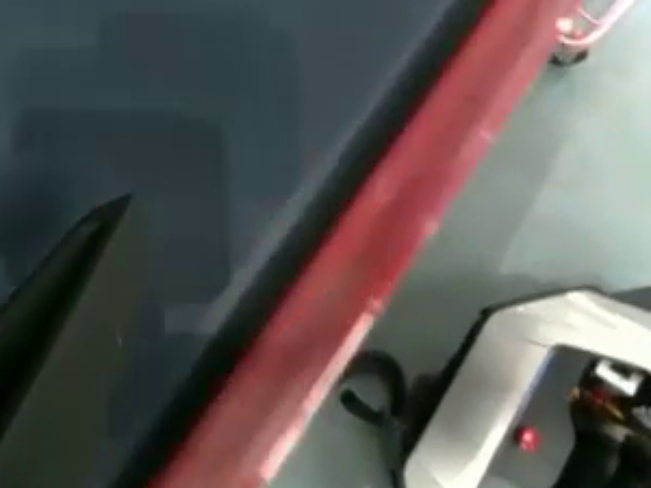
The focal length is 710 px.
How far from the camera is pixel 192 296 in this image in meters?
0.161

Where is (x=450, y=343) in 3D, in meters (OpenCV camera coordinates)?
(0.207, 0.165, 1.153)

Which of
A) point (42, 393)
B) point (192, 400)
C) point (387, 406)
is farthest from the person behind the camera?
point (387, 406)

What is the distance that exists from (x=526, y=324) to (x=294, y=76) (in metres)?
0.804

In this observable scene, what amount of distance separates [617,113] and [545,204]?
229 mm

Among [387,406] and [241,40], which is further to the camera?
[387,406]

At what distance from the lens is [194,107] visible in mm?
174

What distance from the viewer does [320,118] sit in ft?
0.562

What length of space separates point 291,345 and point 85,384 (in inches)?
2.91

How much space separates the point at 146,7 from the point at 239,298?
79 millimetres

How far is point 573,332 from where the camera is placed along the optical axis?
92.5 cm

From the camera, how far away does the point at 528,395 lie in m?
0.903

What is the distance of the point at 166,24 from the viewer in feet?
0.592

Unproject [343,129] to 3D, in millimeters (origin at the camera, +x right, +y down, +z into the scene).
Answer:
(5, -27, 170)

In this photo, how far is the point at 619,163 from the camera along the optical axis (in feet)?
4.097

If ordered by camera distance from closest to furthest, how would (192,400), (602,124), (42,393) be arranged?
(42,393)
(192,400)
(602,124)

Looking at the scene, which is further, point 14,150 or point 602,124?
point 602,124

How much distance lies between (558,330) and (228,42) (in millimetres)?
832

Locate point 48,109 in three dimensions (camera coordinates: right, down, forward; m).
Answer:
(-0.066, -0.032, 0.175)

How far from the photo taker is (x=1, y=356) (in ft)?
0.296

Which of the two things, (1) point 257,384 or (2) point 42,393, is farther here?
(1) point 257,384

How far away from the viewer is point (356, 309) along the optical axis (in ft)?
0.626
